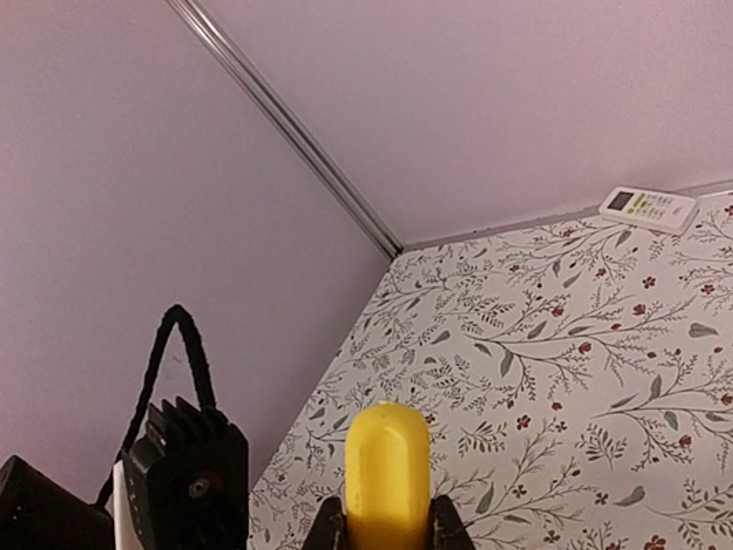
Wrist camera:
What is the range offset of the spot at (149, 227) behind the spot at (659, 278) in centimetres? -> 20 cm
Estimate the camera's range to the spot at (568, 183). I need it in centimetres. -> 64 cm
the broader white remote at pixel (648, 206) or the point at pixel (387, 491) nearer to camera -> the point at pixel (387, 491)
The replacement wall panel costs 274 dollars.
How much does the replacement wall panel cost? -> The replacement wall panel costs 274 dollars.
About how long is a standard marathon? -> About 42 kilometres
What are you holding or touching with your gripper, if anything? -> I seem to be holding a smooth yellow object with a rounded end.
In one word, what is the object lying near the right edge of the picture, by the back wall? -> Remote
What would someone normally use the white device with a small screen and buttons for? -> It is normally used to control an appliance, such as an air conditioner, from a distance.
